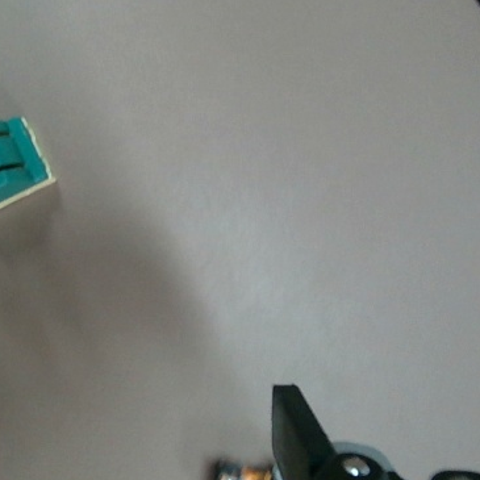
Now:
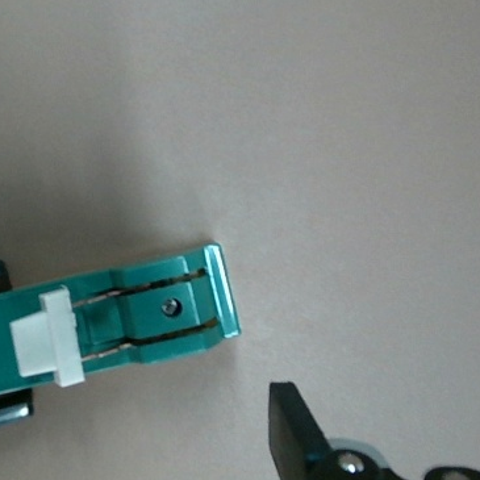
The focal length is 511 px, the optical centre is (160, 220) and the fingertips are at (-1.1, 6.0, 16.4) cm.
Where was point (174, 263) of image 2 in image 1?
out of view
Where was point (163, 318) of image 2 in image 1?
out of view
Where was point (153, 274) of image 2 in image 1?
out of view
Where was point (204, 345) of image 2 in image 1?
[6, 178]
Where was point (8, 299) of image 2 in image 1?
out of view
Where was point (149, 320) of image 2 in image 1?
out of view
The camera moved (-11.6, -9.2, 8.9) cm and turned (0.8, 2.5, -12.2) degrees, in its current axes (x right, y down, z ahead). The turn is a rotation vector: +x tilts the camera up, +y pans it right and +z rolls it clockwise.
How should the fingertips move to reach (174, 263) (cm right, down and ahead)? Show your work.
Same point in image 1: out of view, so can't triangulate
Depth by eye ≈ 21.2 cm
Right of the camera = (x − centre x) × depth ÷ focal length = (174 − 160) × 21.2 ÷ 511 = 0.6 cm
Down from the camera = (y − centre y) × depth ÷ focal length = (263 − 220) × 21.2 ÷ 511 = 1.8 cm
Offset = (right, down, depth) − fingertips = (0.6, 1.8, 21.2) − (-1.1, 6.0, 16.4) = (1.7, -4.2, 4.8) cm
Is that point where the fingertips would close? no
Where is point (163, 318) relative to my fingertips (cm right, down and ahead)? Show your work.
Same point in image 1: out of view, so can't triangulate
Depth by eye ≈ 21.0 cm
Right of the camera = (x − centre x) × depth ÷ focal length = (163 − 160) × 21.0 ÷ 511 = 0.1 cm
Down from the camera = (y − centre y) × depth ÷ focal length = (318 − 220) × 21.0 ÷ 511 = 4.0 cm
Offset = (right, down, depth) − fingertips = (0.1, 4.0, 21.0) − (-1.1, 6.0, 16.4) = (1.2, -2.0, 4.6) cm
Is that point where the fingertips would close? no
